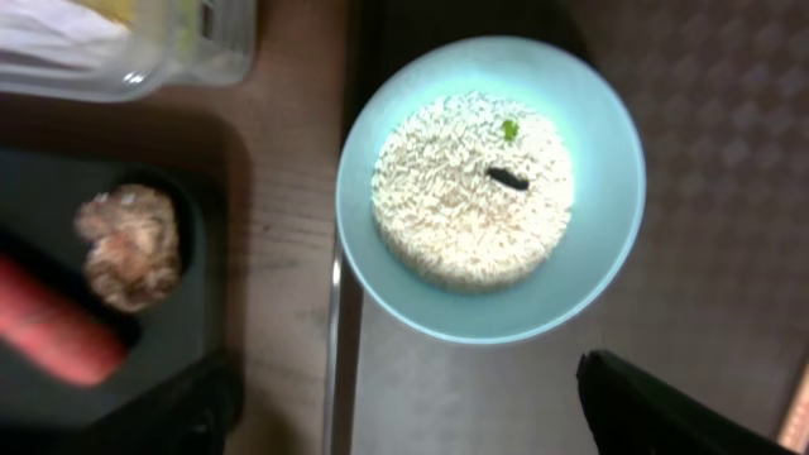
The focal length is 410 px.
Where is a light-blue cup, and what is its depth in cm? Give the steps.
Location: (518, 68)
Edge pixels: (336, 190), (644, 190)
Span in the image = 644 - 336 = 308 px
Real span ~ 11.9 cm
Distance from the camera = focal length * real span / span in the image = 410 * 11.9 / 308 = 15.8 cm
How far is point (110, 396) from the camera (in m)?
0.226
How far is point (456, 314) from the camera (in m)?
0.187
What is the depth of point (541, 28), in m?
0.186
